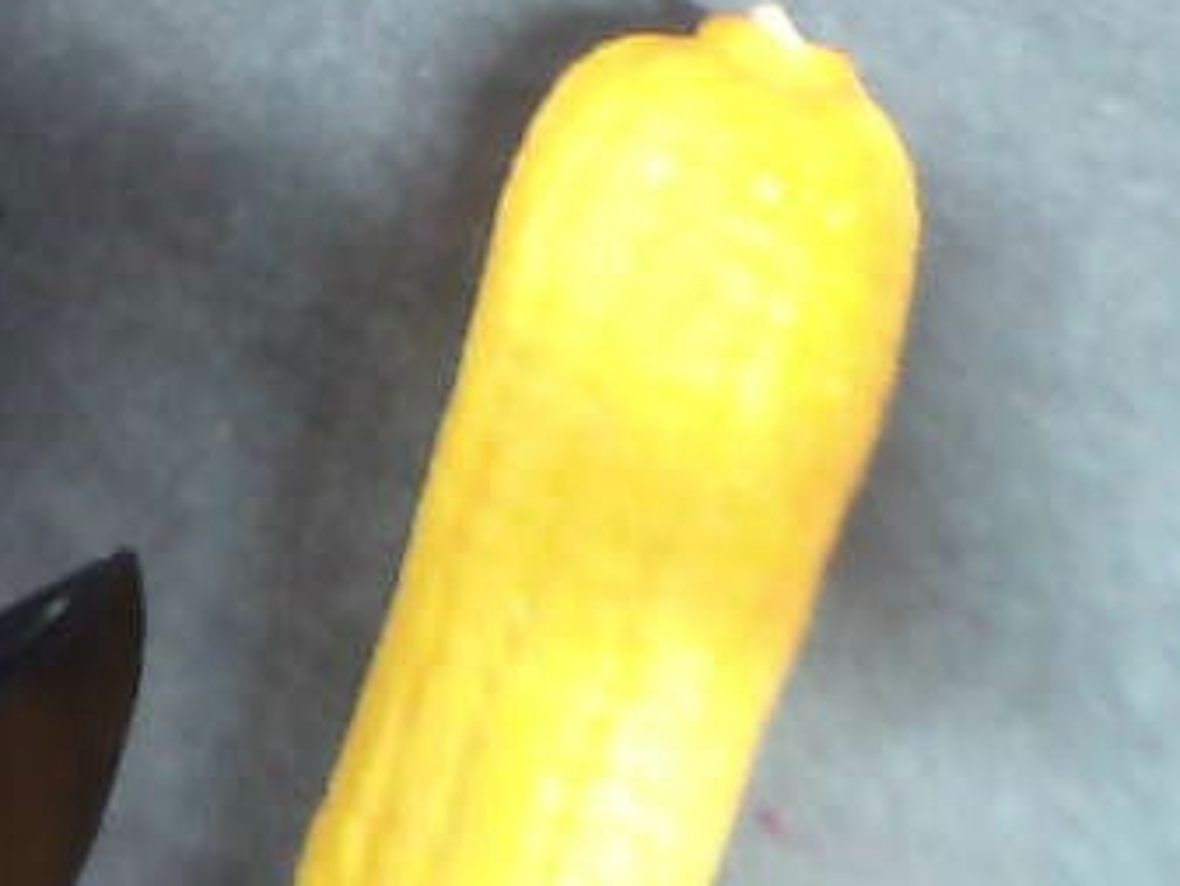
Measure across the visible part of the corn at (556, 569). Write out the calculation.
Real span ≈ 3.8 cm
Edge pixels: (414, 527), (799, 643)
Apparent span = √((799 − 414)² + (643 − 527)²) = 402 px
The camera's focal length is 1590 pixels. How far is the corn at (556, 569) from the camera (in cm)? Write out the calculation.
Depth = focal length × real span / apparent span = 1590 × 3.8 / 402 = 15.0 cm
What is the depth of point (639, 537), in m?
0.142
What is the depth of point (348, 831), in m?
0.150
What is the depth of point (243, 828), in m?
0.181
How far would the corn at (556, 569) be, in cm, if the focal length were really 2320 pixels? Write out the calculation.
Depth = focal length × real span / apparent span = 2320 × 3.8 / 402 = 21.9 cm
